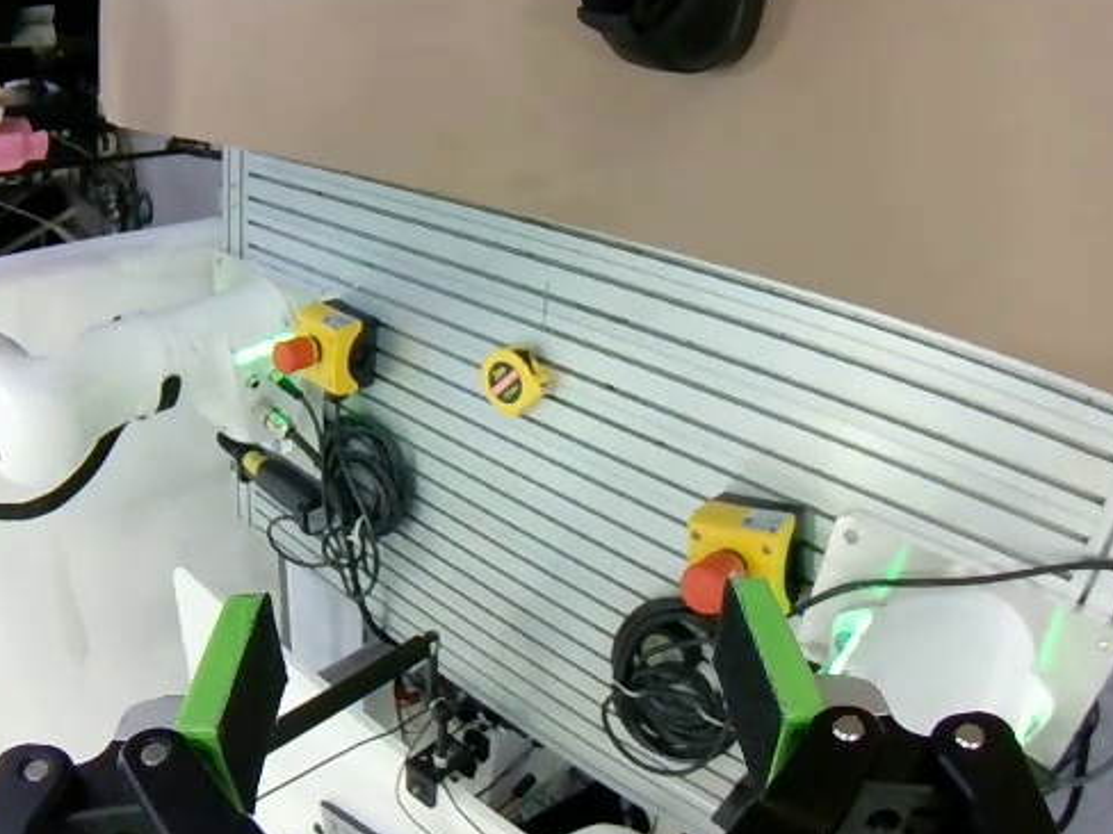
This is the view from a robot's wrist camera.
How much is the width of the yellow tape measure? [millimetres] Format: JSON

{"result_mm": 61}

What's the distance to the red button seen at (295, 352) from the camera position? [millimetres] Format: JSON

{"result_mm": 830}

